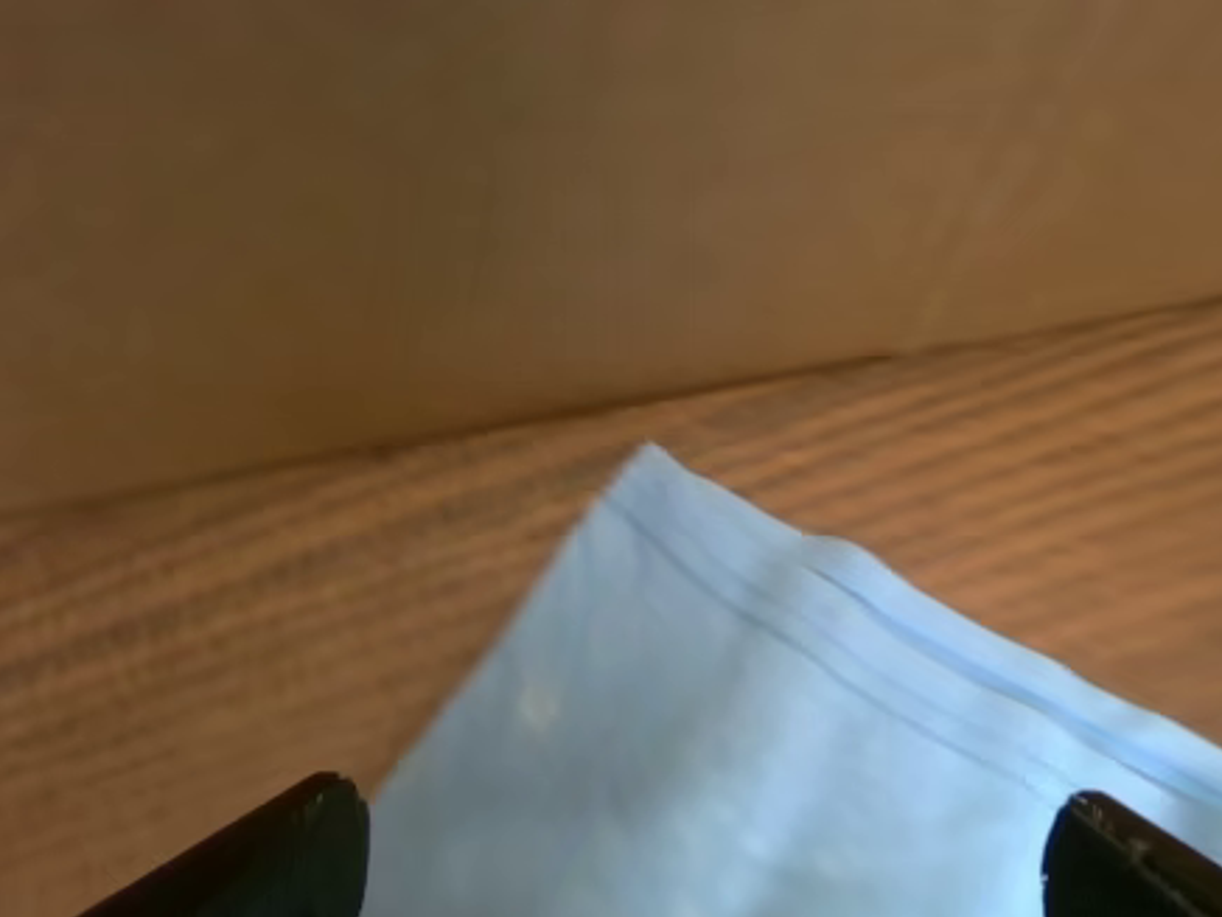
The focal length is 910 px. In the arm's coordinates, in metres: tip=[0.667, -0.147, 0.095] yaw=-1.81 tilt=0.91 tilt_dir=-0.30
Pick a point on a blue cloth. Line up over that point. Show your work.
Blue cloth: at (721, 800)
Going straight down, the gripper lands at: (669, 884)
Gap right in the picture: about 0.011 m
Gap up in the picture: about 0.016 m
Picture right, in the arm's axes = (cos(yaw), sin(yaw)) = (cos(-1.81), sin(-1.81)) = (-0.237, -0.972)
Picture up, in the arm's axes = (-sin(yaw), cos(yaw)) = (0.972, -0.237)
Move = gap right * picture right + gap up * picture up = 0.011 * (-0.237, -0.972) + 0.016 * (0.972, -0.237) = (0.013, -0.014) m
Goal = tip + move = (0.667, -0.147) + (0.013, -0.014) = (0.680, -0.161) m
Distance to move = sqrt(0.013^2 + (-0.014)^2) = 0.019 m
Already lined up (within 0.02 m)? 0.019 < 0.02, so yes
